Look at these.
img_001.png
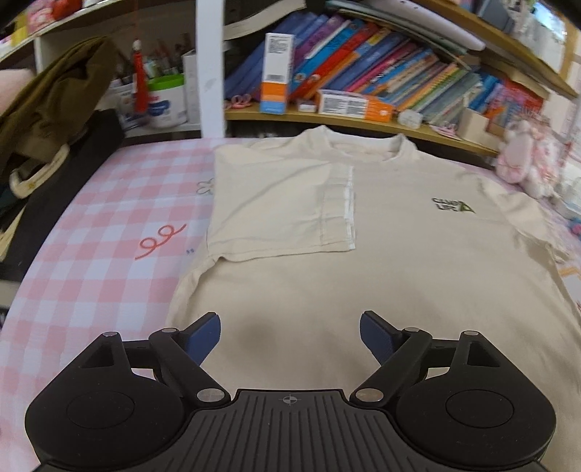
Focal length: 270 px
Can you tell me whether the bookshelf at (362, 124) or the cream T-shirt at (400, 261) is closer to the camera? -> The cream T-shirt.
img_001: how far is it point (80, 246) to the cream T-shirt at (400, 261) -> 343 millimetres.
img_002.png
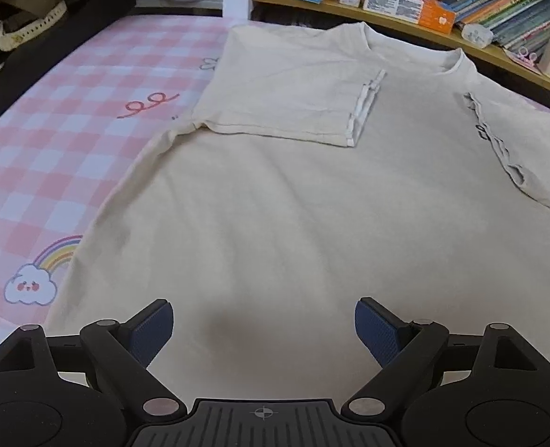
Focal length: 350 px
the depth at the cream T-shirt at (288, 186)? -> 250 millimetres.
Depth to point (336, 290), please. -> 203 millimetres.
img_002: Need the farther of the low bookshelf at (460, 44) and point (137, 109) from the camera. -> The low bookshelf at (460, 44).
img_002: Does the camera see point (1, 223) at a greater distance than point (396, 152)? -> No.
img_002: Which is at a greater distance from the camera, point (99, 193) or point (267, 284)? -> Point (99, 193).
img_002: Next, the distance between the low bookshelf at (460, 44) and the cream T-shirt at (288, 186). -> 422 millimetres.
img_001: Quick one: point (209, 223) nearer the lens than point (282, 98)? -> Yes.
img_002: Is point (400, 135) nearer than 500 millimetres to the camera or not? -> Yes.
